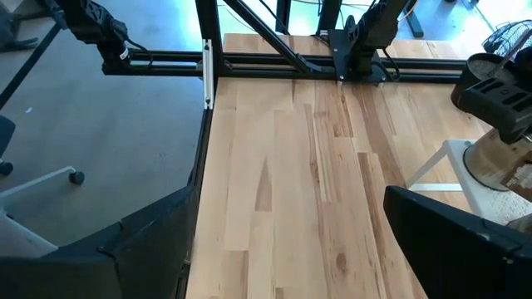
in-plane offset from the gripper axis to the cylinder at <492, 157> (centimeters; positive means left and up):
-26.7, -7.1
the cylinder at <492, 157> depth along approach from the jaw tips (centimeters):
21.6
